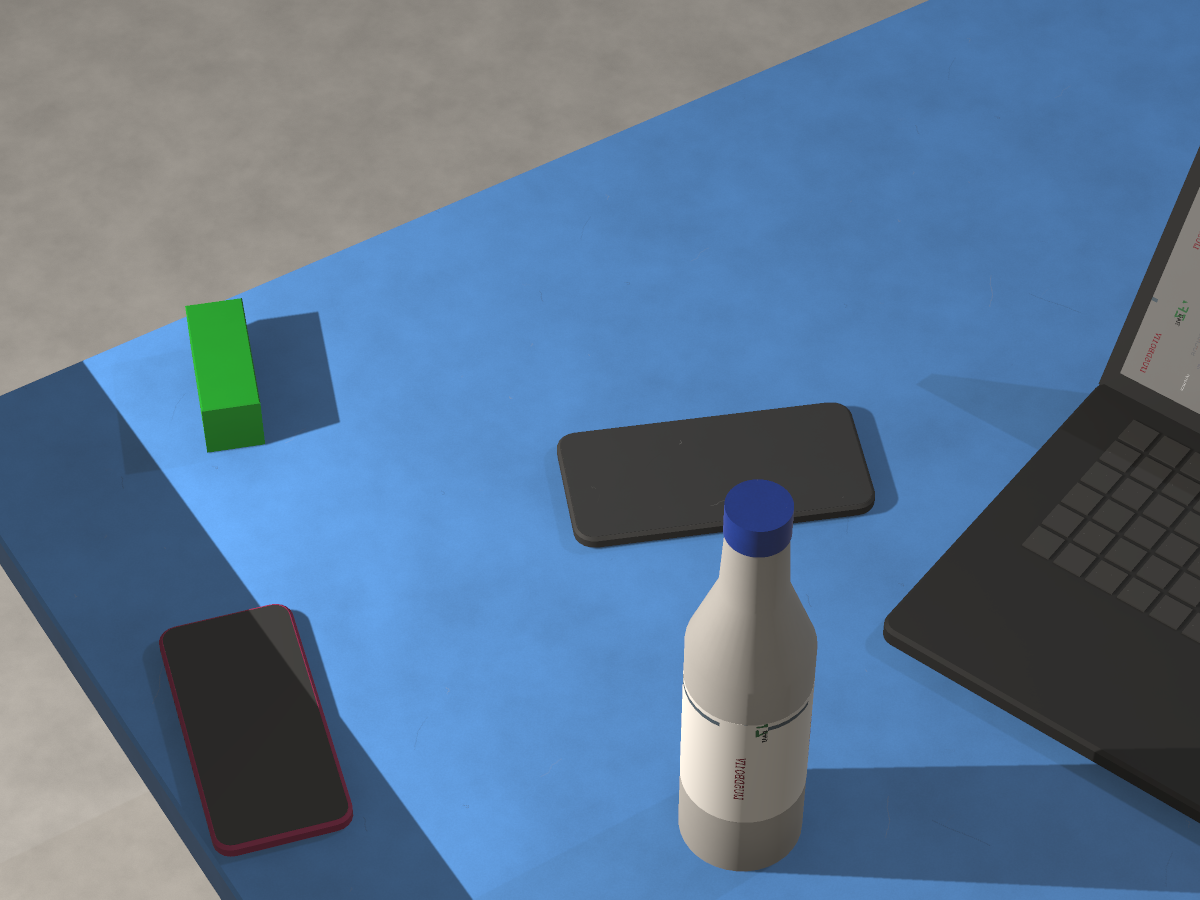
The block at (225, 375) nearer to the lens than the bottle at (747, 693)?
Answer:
no
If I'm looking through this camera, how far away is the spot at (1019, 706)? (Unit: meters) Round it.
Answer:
1.5 m
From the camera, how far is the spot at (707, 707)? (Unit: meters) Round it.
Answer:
1.4 m
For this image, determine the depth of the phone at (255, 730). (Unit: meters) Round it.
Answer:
1.5 m
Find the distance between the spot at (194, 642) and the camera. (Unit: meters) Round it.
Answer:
1.6 m
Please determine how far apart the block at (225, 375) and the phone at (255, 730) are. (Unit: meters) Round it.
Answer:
0.2 m
